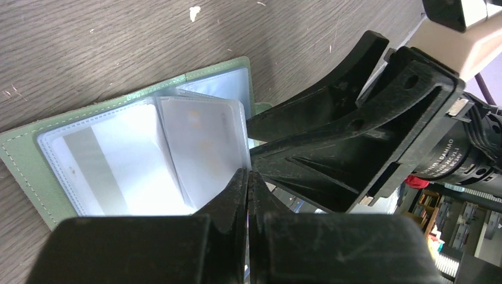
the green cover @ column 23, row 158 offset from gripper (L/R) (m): left: 0.11
